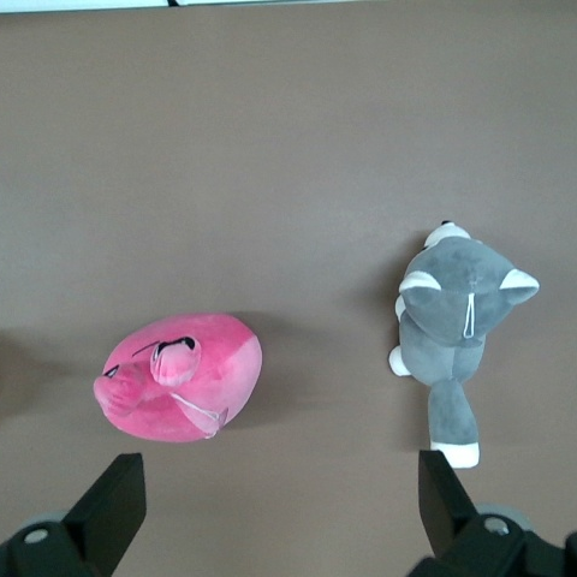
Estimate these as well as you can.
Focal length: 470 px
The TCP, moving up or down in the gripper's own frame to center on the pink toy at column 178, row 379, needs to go 0.055 m down.
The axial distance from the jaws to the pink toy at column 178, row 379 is 0.269 m.
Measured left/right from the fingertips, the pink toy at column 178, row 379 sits 0.113 m to the left.
